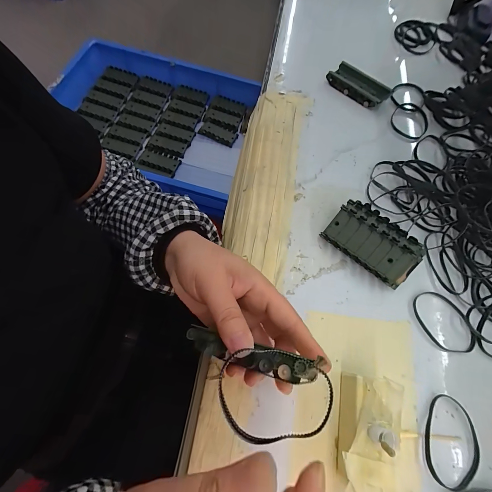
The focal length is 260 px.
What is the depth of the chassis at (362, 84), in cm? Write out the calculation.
Opposite edges: (329, 71), (382, 102)
Real span ≈ 9.4 cm
Span in the image = √((382 - 329)² + (102 - 71)²) = 61 px
Depth = focal length × real span / span in the image = 260 × 9.4 / 61 = 40.1 cm
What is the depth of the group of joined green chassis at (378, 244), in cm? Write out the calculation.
Opposite edges: (336, 213), (413, 269)
Real span ≈ 10.4 cm
Span in the image = √((413 - 336)² + (269 - 213)²) = 95 px
Depth = focal length × real span / span in the image = 260 × 10.4 / 95 = 28.5 cm
